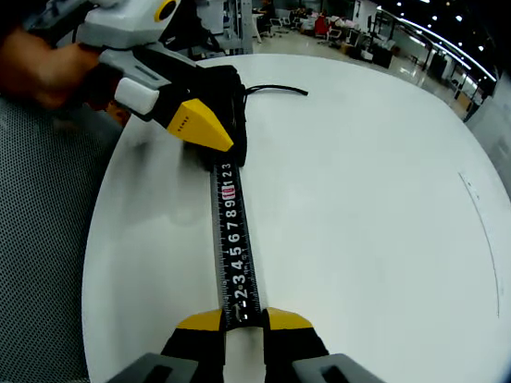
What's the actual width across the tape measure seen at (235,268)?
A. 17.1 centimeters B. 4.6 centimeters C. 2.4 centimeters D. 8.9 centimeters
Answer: C. 2.4 centimeters
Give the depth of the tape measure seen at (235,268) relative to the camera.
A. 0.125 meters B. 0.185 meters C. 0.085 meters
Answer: A. 0.125 meters
